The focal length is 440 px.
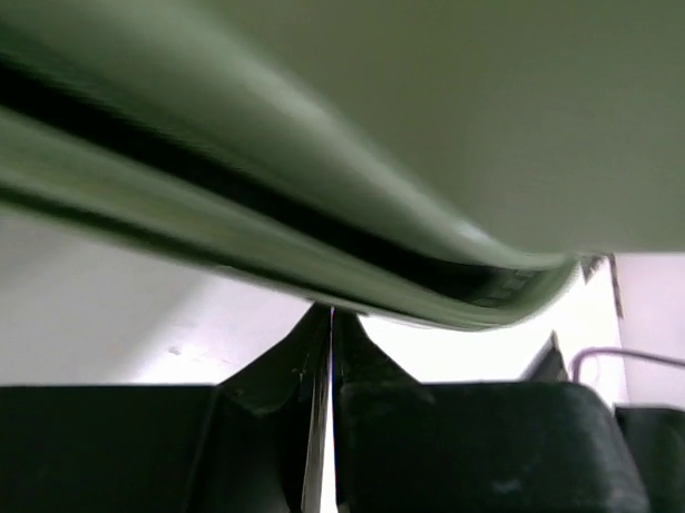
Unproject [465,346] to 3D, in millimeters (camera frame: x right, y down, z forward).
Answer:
(92, 68, 324)

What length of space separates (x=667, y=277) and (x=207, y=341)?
587mm

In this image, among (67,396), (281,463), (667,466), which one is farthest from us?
(667,466)

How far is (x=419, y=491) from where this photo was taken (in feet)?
0.096

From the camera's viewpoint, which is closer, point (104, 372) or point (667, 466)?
point (104, 372)

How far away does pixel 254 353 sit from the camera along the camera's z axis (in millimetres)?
196

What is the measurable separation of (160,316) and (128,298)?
1.4 centimetres

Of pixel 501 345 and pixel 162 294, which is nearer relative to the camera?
pixel 162 294

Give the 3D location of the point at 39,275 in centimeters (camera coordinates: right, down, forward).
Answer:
(-9.8, 0.6, 14.1)

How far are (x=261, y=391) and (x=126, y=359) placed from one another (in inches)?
4.19

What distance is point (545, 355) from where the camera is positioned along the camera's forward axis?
0.429 metres

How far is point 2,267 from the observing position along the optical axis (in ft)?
0.440

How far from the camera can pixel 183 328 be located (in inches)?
6.84

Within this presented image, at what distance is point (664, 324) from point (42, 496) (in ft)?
2.284

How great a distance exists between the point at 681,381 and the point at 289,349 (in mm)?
683

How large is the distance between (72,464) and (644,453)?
34.9 centimetres

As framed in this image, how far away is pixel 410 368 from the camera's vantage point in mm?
276

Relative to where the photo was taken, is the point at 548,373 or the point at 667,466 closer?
the point at 667,466

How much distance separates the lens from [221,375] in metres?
0.185

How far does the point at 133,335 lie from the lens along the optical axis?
0.160 meters

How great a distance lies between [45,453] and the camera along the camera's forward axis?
0.031 meters

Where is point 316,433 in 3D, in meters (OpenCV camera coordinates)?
(-0.006, 0.043, 0.105)

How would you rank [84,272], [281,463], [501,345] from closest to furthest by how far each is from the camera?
[281,463] → [84,272] → [501,345]
